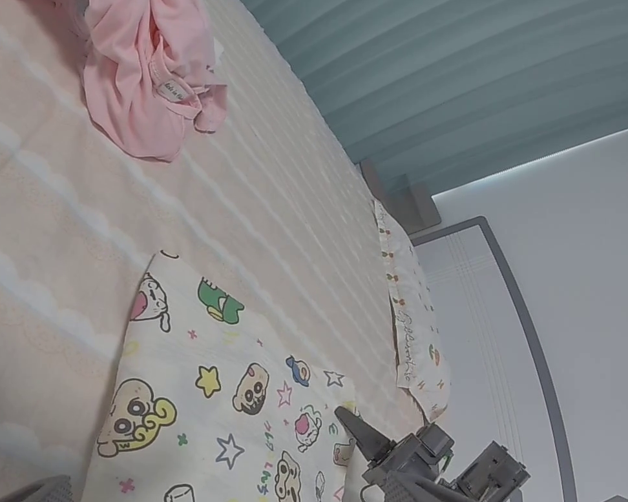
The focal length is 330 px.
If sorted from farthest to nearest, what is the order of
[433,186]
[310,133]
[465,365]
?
[433,186] > [465,365] > [310,133]

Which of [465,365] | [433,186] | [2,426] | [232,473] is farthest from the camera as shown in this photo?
[433,186]

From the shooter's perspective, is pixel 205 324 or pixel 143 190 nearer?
pixel 205 324

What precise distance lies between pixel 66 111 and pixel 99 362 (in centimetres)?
20.3

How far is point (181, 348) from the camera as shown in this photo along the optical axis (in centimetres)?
20.3

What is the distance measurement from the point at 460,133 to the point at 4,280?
1894mm

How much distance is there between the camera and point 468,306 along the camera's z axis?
1.347 m

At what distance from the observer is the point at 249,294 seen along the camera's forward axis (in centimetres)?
35.0

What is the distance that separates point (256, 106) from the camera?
0.631 meters

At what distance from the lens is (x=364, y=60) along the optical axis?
1.416 metres

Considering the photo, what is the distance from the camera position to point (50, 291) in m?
0.155

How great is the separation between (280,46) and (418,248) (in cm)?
109.3

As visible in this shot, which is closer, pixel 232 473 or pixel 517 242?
pixel 232 473

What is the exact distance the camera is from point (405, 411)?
83.8cm

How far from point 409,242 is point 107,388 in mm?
1214

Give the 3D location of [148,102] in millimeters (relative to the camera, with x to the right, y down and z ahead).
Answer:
(-131, -130, 253)

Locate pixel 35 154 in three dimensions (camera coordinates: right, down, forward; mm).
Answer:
(-182, -76, 178)

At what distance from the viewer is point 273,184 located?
21.04 inches

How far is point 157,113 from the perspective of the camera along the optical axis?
26.7 centimetres

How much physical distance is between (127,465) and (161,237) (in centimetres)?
18.5

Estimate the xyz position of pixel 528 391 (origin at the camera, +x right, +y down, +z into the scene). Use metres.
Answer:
(0.754, 0.432, 1.017)

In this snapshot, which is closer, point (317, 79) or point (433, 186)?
point (317, 79)

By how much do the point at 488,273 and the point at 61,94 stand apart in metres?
1.541
